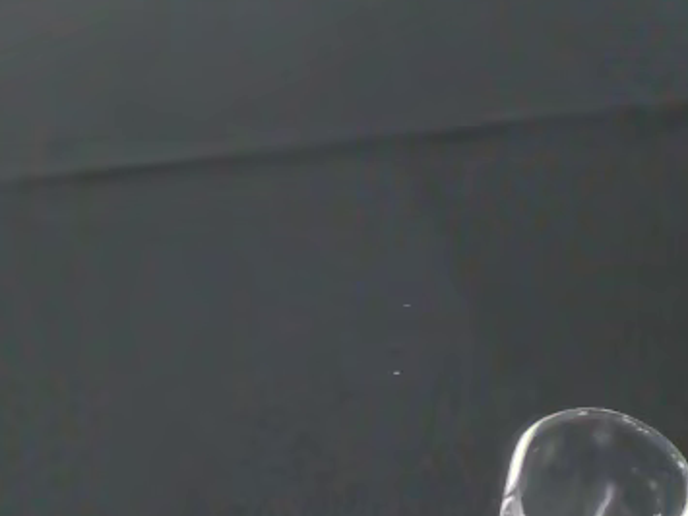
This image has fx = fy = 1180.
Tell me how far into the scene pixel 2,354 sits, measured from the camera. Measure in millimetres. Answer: 476 millimetres
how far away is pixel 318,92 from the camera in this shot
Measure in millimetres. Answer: 631 millimetres
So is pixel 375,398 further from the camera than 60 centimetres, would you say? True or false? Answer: false
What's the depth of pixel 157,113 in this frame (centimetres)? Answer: 60.8 centimetres
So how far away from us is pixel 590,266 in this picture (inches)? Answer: 21.1 inches
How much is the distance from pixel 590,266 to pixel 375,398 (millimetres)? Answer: 131 millimetres
